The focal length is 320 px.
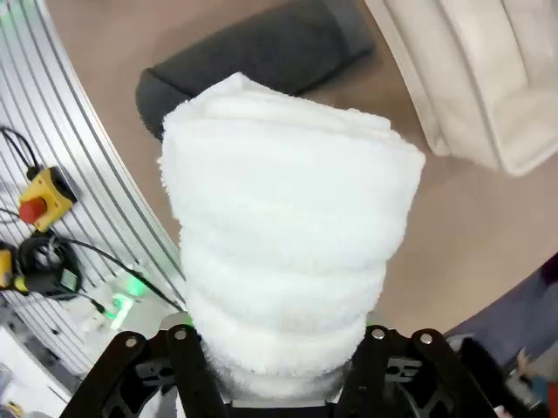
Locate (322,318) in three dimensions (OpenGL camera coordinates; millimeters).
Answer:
(12, -29, -84)

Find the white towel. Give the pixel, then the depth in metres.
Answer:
(280, 226), 0.074 metres

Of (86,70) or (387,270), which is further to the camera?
(387,270)

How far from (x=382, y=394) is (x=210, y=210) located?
6.9 centimetres

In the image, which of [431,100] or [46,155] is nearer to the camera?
[431,100]

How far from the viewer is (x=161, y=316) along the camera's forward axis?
51.9 centimetres

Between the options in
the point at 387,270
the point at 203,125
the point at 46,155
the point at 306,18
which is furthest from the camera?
the point at 46,155

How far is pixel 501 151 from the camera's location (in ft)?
0.73

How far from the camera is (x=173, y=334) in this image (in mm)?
99

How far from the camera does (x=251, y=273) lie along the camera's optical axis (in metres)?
0.08

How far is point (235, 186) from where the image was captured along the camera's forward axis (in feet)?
0.24

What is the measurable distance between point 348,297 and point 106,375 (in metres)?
0.08

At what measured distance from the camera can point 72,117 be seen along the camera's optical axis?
16.73 inches

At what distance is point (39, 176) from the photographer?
39.6 cm

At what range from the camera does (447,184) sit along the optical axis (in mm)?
354

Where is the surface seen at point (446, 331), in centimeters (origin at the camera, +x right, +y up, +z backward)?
(27.4, -19.2, -44.4)

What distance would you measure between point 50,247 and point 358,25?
0.59 metres

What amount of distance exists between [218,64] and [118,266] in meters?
0.43
